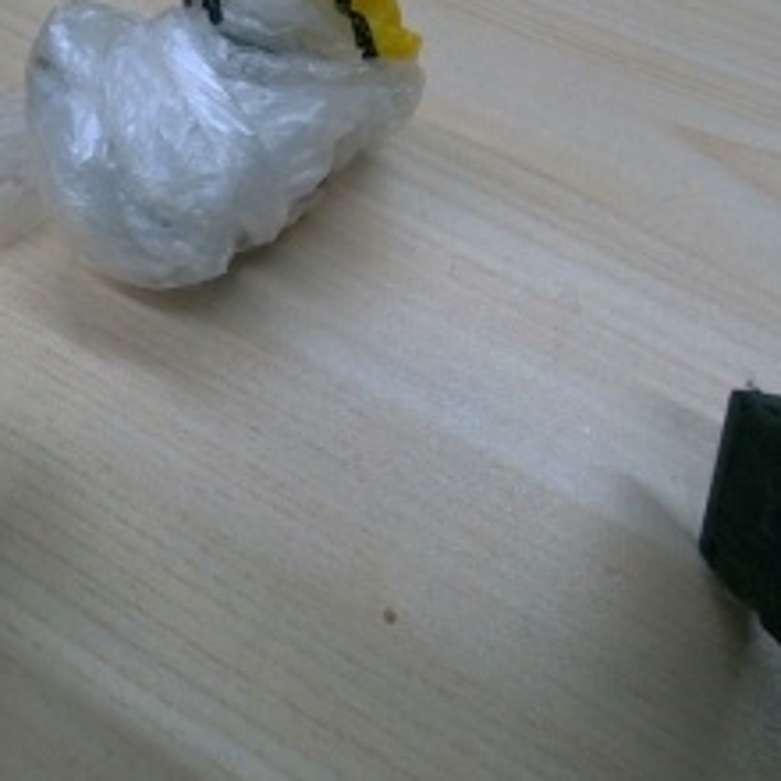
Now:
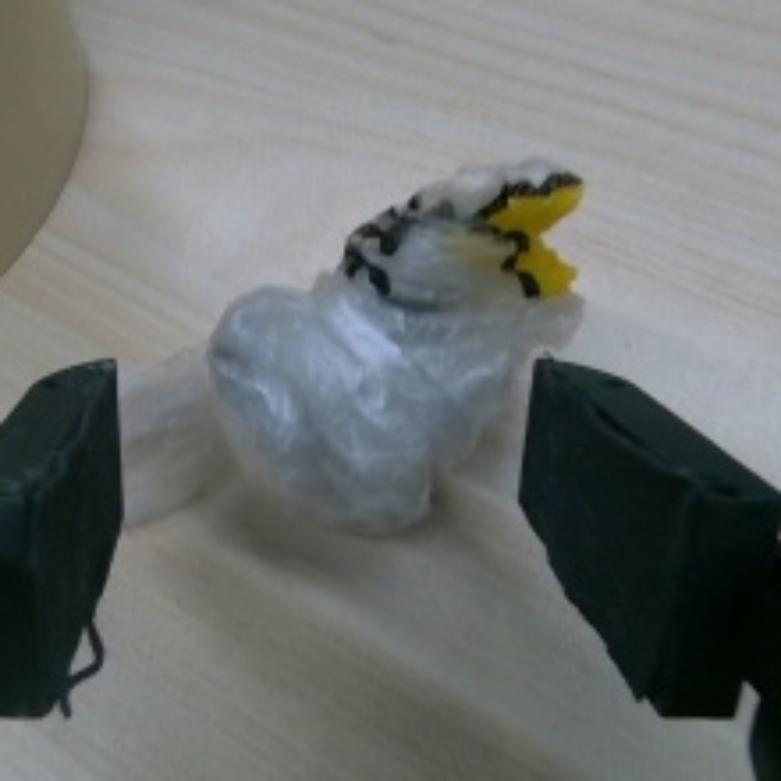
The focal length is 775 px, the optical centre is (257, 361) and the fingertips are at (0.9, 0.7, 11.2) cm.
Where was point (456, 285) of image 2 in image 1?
[286, 18]
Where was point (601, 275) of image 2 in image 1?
[439, 17]
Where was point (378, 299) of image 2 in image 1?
[208, 27]
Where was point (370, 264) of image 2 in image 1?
out of view
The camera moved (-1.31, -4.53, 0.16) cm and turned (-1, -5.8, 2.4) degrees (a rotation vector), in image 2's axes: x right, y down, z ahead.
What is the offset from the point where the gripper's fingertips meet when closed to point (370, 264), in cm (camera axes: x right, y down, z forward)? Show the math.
Match in image 1: out of view, so can't triangulate
Depth ≈ 10.8 cm
Right of the camera = (x - centre x) * depth / focal length = (370 - 257) * 10.8 / 775 = 1.6 cm
Down from the camera = (y - centre y) * depth / focal length = (264 - 361) * 10.8 / 775 = -1.4 cm
Offset = (right, down, depth) - fingertips = (1.6, -1.4, 10.8) - (0.9, 0.7, 11.2) = (0.7, -2.1, -0.4) cm
Between the fingers? no
